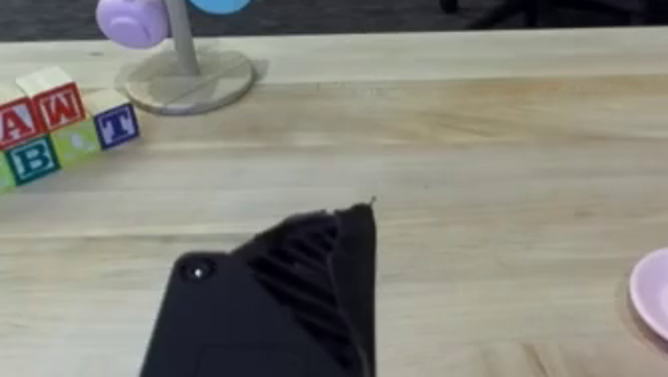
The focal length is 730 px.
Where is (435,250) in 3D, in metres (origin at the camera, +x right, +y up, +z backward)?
(0.061, -0.037, -0.428)

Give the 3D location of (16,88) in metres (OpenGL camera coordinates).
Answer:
(-0.205, 0.065, -0.484)

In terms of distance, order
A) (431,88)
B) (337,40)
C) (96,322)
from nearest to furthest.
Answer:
(96,322), (431,88), (337,40)

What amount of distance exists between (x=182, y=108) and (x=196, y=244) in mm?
152

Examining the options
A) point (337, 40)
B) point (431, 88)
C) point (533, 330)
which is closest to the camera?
point (533, 330)

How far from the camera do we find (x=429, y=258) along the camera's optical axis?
16.69 inches

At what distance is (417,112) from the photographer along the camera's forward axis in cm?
54.9

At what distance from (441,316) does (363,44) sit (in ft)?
1.051

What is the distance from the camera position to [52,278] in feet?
1.409

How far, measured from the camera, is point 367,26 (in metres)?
2.617

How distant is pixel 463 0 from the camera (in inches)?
108.09

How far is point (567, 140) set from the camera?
1.672ft

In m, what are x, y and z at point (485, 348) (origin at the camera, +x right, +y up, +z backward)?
(0.078, -0.082, -0.370)

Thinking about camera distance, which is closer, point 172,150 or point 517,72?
point 172,150

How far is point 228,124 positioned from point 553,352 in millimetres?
296

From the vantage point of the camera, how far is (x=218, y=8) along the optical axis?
0.544m

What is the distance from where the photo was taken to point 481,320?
1.261ft

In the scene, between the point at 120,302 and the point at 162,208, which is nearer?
the point at 120,302

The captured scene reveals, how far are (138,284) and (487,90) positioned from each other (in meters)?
0.304

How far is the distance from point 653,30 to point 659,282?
13.04 inches

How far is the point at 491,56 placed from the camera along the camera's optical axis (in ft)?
2.007

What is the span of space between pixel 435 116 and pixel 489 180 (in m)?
0.086

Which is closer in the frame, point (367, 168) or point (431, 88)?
point (367, 168)
